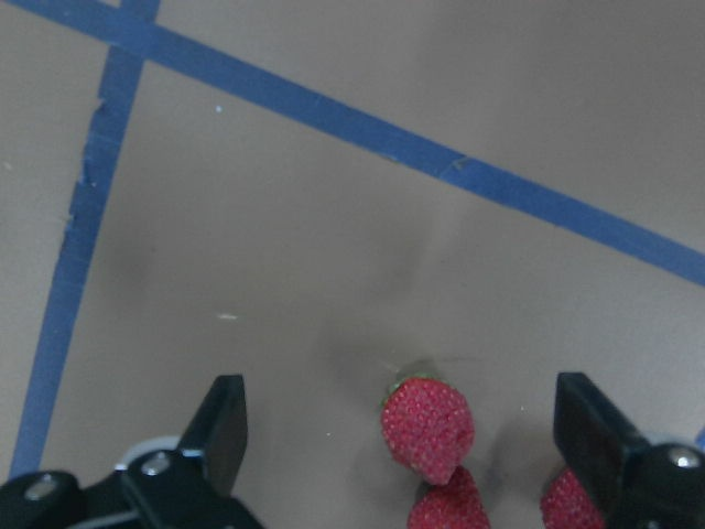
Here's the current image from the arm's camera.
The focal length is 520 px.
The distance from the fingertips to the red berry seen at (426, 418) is 15 millimetres.
